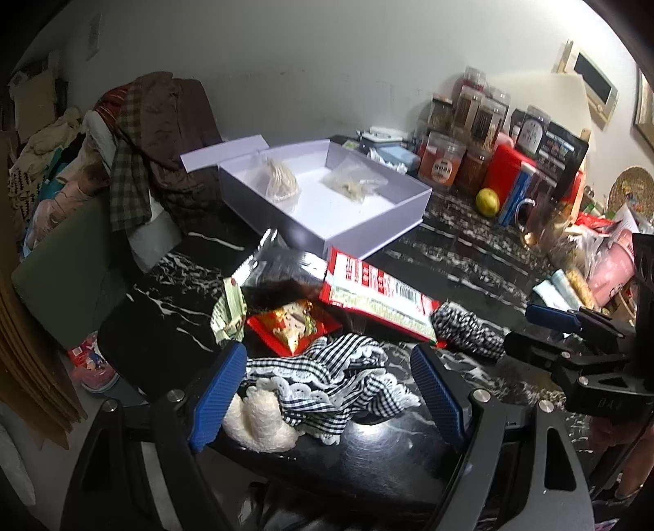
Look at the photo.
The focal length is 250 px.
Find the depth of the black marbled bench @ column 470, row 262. 32.2 cm
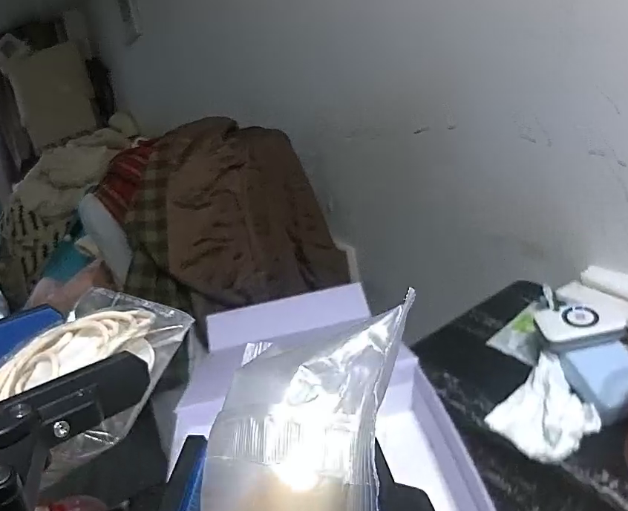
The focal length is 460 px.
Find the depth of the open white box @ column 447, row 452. 32.1 cm
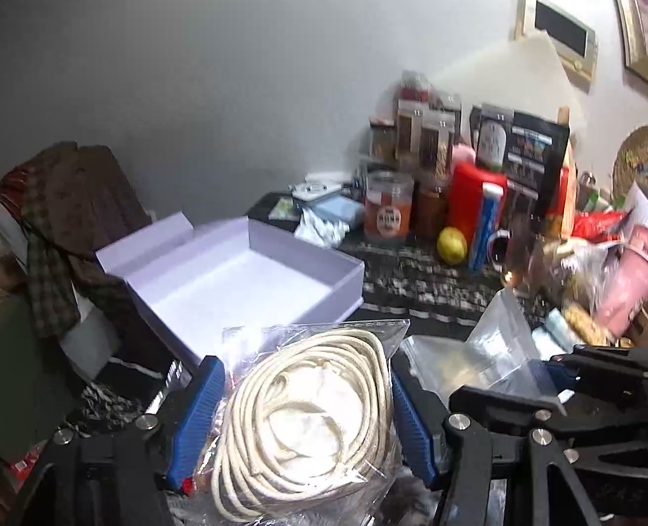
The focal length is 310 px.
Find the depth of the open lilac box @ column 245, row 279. 43.8 cm
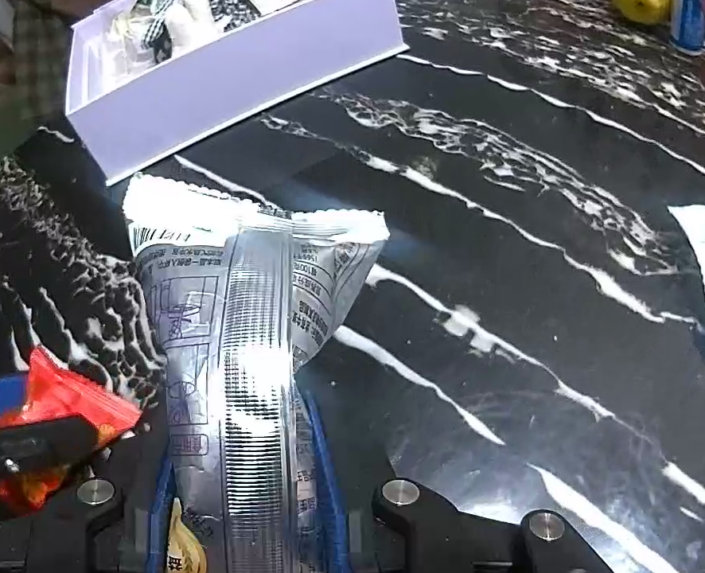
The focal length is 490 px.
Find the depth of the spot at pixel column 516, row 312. 18.3 cm
